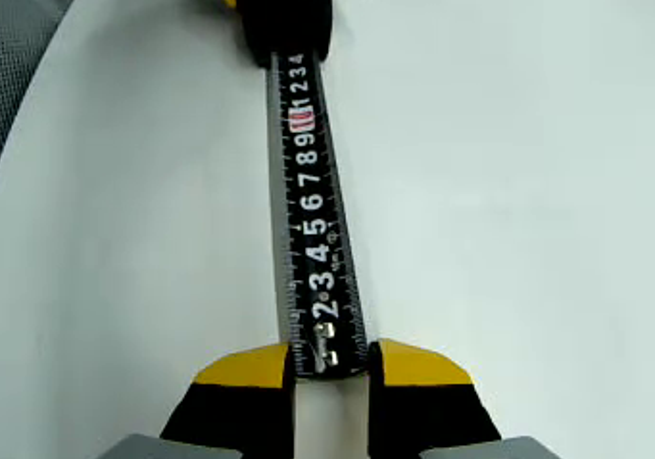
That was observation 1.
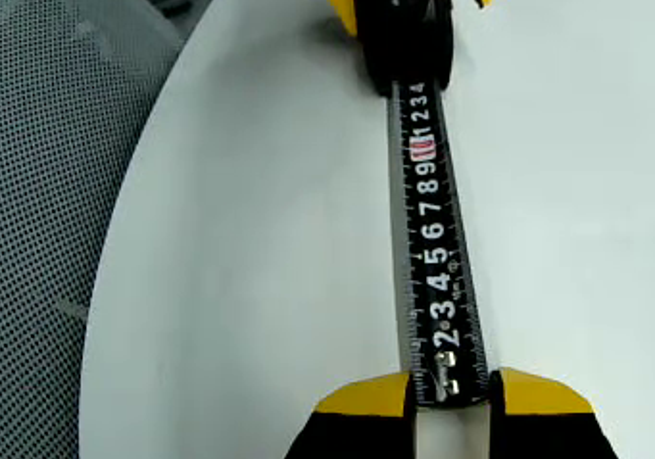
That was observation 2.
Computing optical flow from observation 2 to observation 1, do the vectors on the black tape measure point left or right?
left
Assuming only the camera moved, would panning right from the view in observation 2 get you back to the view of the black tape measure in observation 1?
yes
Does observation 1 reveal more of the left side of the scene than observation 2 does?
no
